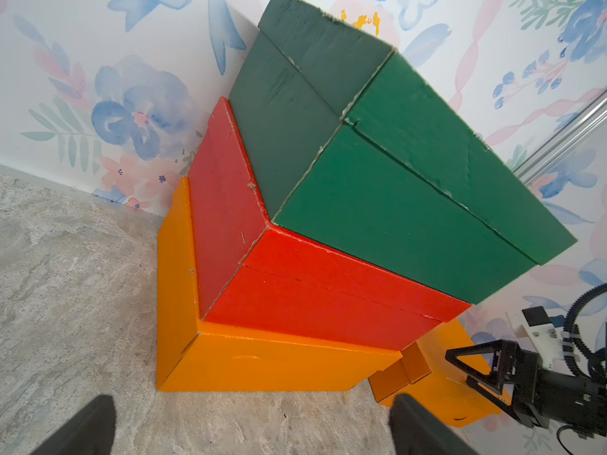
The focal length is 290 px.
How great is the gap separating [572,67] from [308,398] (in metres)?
0.748

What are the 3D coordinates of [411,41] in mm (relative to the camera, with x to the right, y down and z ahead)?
(164, -275, 506)

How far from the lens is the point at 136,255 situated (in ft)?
1.285

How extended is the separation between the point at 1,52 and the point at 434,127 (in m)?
0.471

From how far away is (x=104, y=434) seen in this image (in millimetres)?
74

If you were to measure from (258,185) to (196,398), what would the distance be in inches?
9.64

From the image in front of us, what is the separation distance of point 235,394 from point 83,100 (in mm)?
420

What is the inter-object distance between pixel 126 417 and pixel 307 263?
0.751ft

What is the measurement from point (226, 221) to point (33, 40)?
329mm

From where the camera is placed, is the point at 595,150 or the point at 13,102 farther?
the point at 595,150

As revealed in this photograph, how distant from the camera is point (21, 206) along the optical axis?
1.063 feet

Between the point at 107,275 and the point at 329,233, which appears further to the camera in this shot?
the point at 107,275

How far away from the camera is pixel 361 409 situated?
18.66 inches

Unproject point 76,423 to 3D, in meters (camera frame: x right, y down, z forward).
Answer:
(-0.060, 0.049, 0.066)

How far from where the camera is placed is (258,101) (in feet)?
0.920

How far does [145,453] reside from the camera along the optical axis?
0.244m

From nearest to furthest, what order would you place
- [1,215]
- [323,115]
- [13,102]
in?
[323,115] → [1,215] → [13,102]

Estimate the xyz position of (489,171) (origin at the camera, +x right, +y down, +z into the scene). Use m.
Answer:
(0.134, -0.038, 0.241)

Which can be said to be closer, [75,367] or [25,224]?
[75,367]

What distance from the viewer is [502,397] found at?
0.503 metres

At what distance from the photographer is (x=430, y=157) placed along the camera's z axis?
0.211 metres

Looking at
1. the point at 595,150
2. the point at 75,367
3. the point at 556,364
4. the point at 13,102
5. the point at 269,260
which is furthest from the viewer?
the point at 595,150

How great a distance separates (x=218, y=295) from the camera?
0.784ft
